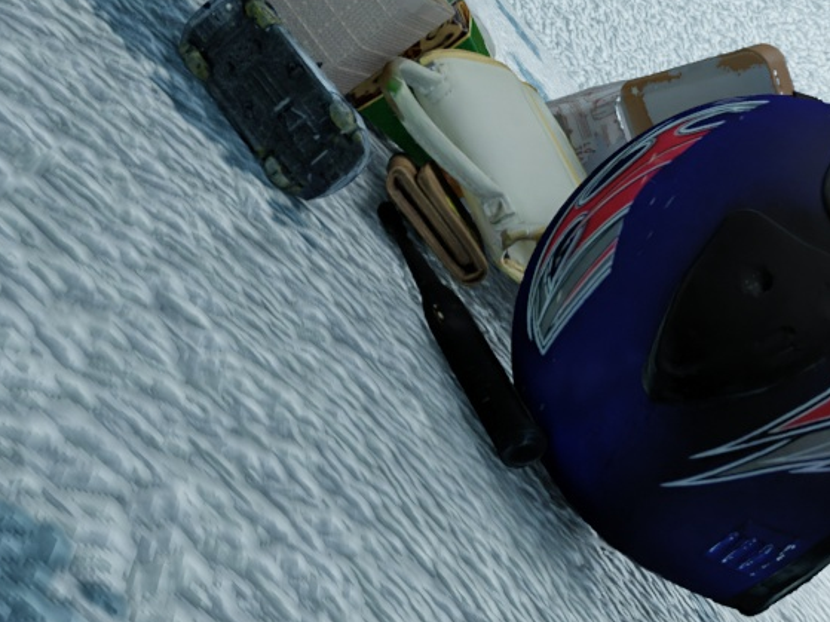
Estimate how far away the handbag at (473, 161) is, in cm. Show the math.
Edge pixels: (466, 50), (466, 283)
Real size ≈ 14.9 cm
Apparent size = 283 - 50 = 233 px
Focal length ≈ 1360 px
Distance from the camera = focal length × real size / apparent size = 1360 × 14.9 / 233 = 87.0 cm
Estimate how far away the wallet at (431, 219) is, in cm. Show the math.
Edge pixels: (391, 157), (484, 278)
Real size ≈ 9.7 cm
Apparent size = √((484 - 391)² + (278 - 157)²) = 153 px
Distance from the camera = focal length × real size / apparent size = 1360 × 9.7 / 153 = 86.2 cm
